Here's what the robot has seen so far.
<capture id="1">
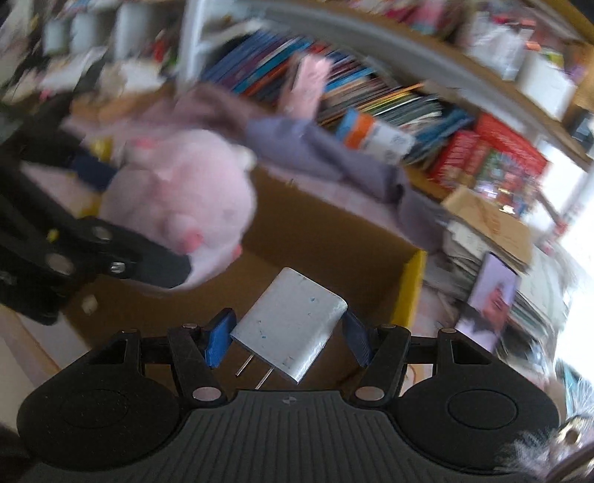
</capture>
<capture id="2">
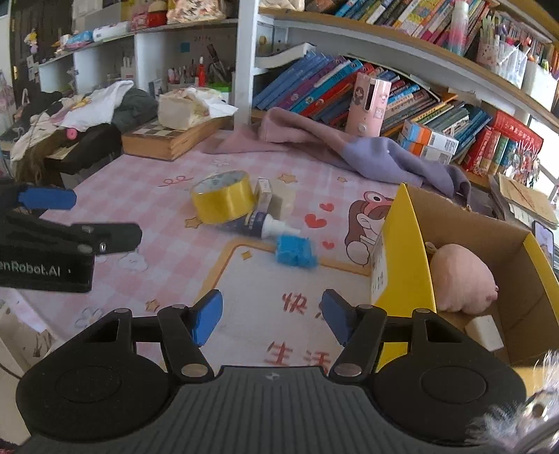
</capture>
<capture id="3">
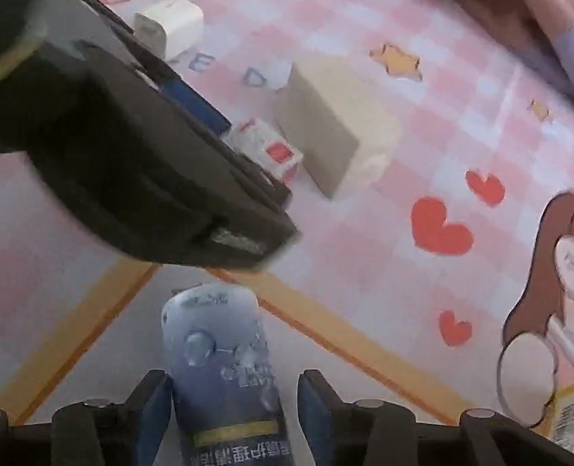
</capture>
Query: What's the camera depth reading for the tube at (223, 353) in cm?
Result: About 13.0 cm.
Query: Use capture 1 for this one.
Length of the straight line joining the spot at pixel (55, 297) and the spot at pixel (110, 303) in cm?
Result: About 21.3 cm.
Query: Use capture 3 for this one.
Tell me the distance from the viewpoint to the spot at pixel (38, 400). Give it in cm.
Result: About 15.4 cm.
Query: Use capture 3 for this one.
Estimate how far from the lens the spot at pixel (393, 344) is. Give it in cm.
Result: About 19.7 cm.
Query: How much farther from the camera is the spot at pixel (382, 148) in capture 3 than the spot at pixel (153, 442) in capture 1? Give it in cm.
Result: 17.1 cm.
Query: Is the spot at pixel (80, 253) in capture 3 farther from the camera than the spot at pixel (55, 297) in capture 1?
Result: Yes.
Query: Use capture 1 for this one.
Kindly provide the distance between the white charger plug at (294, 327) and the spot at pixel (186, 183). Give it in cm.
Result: About 7.7 cm.
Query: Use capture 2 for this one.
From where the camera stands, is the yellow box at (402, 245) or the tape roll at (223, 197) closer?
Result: The yellow box.
